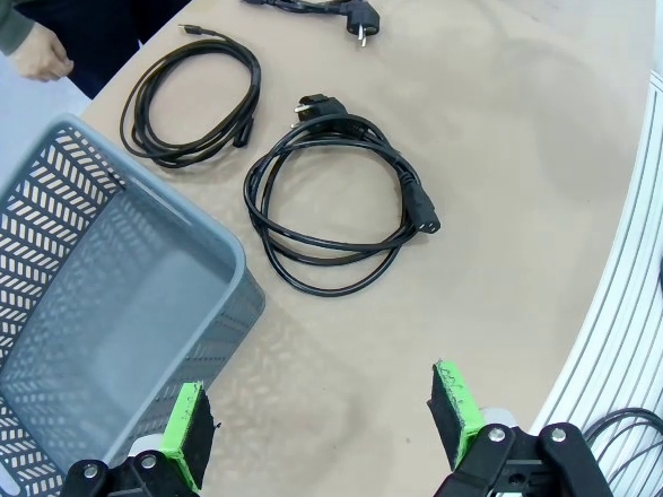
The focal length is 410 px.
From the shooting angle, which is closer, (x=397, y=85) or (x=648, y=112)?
(x=397, y=85)

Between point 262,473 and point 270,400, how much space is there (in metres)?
0.067

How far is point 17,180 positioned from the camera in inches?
10.32

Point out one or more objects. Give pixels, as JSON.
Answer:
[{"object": "coiled cable", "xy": [332, 223]}]

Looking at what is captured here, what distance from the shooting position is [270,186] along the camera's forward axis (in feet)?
1.216

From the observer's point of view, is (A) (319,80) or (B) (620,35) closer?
(A) (319,80)

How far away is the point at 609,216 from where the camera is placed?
1.196 ft

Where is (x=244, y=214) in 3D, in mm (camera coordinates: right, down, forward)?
(-81, -33, 372)

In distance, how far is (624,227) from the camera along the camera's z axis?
0.512 m

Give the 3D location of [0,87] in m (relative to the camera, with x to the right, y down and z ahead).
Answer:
(-1.593, -0.810, 1.392)

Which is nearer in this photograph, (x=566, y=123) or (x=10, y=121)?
(x=566, y=123)

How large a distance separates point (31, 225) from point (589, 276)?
1.742ft

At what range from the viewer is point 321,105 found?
14.47 inches

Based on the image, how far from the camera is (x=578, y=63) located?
0.422m

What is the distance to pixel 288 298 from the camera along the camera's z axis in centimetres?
34.9

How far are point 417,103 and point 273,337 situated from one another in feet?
0.898

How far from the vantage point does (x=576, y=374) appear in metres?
0.457

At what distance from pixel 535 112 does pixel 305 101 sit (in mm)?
253
